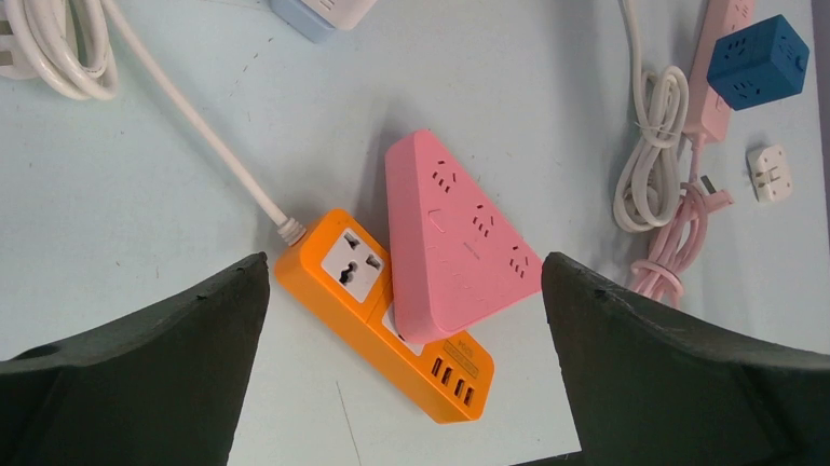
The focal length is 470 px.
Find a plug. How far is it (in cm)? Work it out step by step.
Position in the image: (773, 180)
Endpoints: (764, 148), (777, 200)
Apparent span = √((777 − 764)² + (200 − 148)²) = 54 px
Physical span ≈ 6.4 cm
Distance = focal length × physical span ÷ apparent span = 470 × 6.4 ÷ 54 = 55.7 cm
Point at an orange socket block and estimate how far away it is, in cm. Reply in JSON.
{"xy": [441, 371], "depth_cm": 28.6}
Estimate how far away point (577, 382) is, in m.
0.118
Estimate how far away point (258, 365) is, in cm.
27.5
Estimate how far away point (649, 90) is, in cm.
46.5
